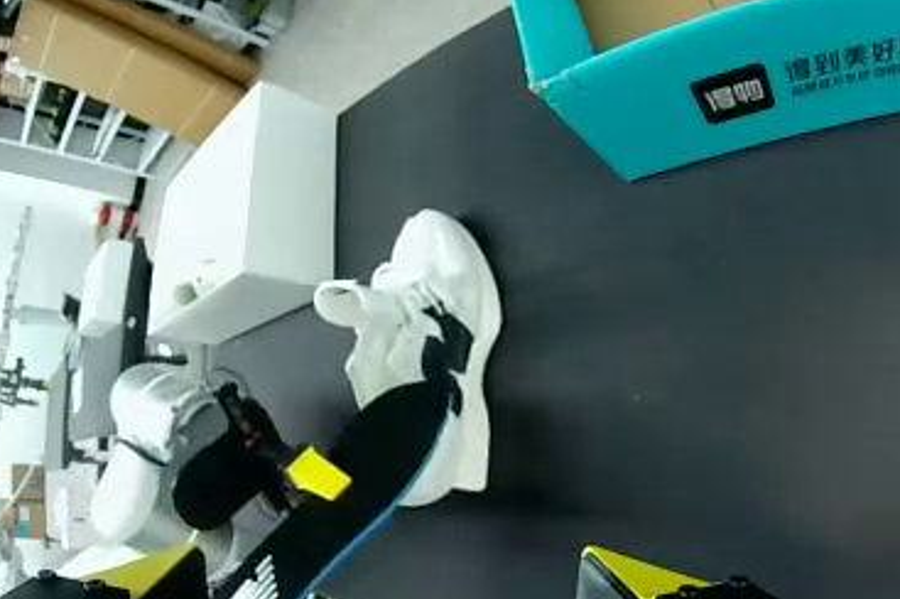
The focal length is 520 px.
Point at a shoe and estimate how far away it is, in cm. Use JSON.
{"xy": [427, 310], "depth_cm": 46.2}
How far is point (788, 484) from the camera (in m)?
0.284
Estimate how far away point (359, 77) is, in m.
2.140
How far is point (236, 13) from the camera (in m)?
2.819
